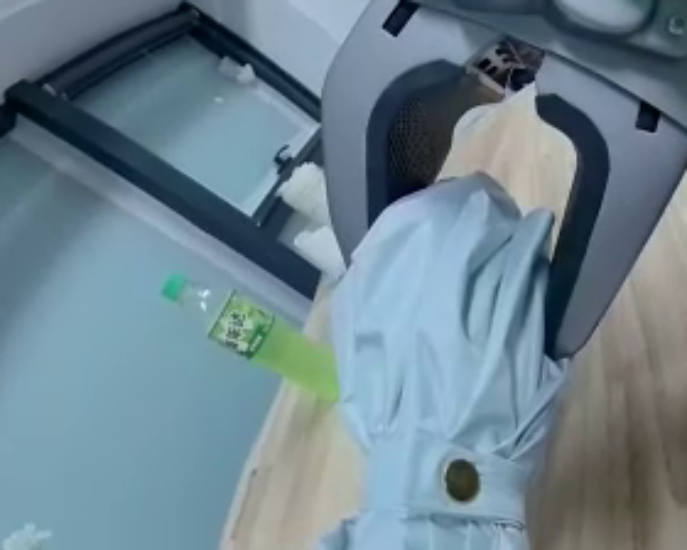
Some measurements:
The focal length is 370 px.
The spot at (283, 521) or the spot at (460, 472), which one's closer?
The spot at (460, 472).
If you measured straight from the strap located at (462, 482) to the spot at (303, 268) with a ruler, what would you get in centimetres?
115.7 centimetres.
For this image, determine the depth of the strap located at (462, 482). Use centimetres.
8.4 centimetres.
